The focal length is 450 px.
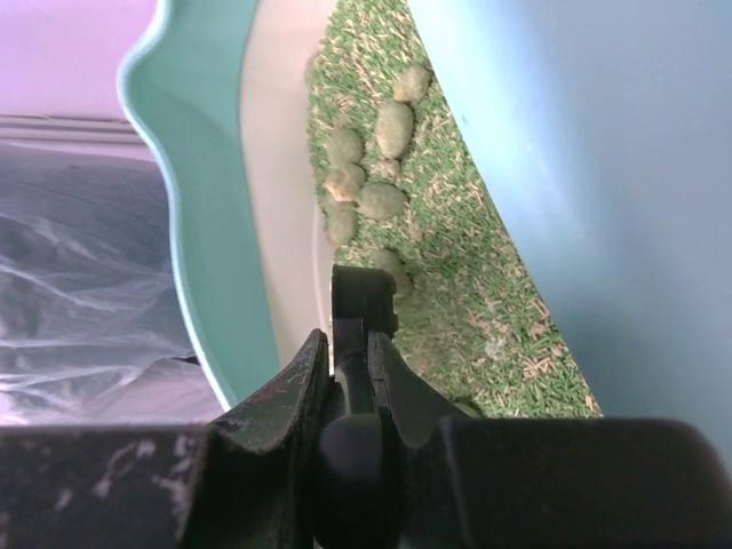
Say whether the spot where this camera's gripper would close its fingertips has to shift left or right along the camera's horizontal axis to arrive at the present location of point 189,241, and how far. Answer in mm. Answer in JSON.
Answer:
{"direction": "left", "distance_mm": 117}

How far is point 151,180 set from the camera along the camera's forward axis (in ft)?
1.227

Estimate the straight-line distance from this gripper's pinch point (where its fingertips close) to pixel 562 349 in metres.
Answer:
0.129

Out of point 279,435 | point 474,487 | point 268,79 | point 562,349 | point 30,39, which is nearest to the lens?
point 474,487

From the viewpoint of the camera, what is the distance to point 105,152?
79.2cm

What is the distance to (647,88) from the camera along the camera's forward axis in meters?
0.074

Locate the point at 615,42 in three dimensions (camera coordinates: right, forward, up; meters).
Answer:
(0.042, 0.075, 0.040)

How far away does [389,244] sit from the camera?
1.064ft

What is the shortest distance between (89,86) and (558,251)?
839 mm

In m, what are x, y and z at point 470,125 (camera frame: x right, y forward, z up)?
(0.018, 0.076, 0.026)

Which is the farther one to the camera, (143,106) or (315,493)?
(143,106)

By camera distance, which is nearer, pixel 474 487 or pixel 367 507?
pixel 474 487

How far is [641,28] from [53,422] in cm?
40.5

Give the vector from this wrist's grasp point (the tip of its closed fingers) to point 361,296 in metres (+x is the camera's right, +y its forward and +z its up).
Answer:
(0.002, 0.033, 0.013)

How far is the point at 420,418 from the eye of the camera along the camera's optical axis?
79 millimetres

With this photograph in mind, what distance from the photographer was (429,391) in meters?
0.094

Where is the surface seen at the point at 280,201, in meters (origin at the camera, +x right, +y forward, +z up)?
(-0.071, 0.372, 0.063)

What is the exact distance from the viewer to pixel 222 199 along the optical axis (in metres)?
0.338

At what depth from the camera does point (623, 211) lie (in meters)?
0.067

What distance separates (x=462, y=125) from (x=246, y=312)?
0.913ft

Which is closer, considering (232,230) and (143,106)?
(143,106)

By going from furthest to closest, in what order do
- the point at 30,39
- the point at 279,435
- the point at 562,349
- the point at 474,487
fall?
the point at 30,39, the point at 562,349, the point at 279,435, the point at 474,487

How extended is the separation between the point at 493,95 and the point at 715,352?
2.04 inches

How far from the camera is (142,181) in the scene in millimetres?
368

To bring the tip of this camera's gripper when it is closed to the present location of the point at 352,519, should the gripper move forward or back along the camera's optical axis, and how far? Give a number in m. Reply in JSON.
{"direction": "back", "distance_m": 0.075}

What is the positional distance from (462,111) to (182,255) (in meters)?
0.263

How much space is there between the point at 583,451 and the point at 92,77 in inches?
33.41
